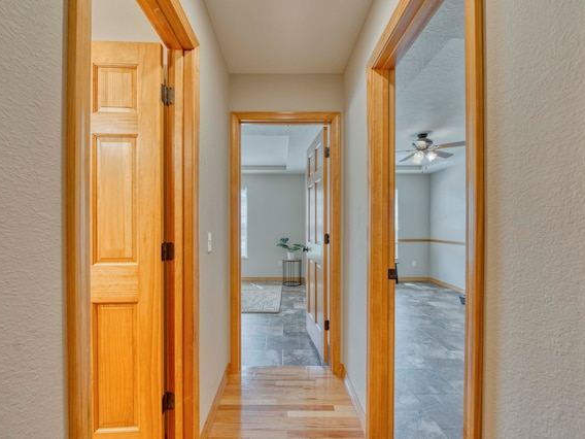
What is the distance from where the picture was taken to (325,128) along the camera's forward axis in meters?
2.99

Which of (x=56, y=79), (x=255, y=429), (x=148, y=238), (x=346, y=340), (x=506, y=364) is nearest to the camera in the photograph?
(x=56, y=79)

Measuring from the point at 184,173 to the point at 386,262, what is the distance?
47.2 inches

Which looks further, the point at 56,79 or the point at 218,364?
the point at 218,364

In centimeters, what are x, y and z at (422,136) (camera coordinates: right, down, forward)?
(182, -116, 469)

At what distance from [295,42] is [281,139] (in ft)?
7.70

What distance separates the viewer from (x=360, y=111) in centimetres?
218

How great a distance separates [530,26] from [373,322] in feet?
5.00

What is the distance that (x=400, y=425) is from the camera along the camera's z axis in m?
2.17

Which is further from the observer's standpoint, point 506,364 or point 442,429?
point 442,429

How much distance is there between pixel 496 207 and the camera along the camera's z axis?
2.67 feet

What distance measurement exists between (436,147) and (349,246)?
96.8 inches

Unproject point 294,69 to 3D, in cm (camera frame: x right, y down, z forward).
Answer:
(1, -125, 275)

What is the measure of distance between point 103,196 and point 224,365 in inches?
63.2

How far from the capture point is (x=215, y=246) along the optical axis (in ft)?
7.47

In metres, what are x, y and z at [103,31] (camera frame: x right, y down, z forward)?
(-1.02, -1.02, 1.76)

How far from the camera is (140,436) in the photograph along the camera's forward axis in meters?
1.62

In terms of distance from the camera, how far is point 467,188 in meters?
0.91

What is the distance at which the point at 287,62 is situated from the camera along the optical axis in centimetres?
263

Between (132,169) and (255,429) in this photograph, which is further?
(255,429)

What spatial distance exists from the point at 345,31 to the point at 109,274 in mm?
2092

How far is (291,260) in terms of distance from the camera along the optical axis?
7.20 meters

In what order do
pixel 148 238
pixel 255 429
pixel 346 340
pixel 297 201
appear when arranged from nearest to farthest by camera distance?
pixel 148 238 → pixel 255 429 → pixel 346 340 → pixel 297 201
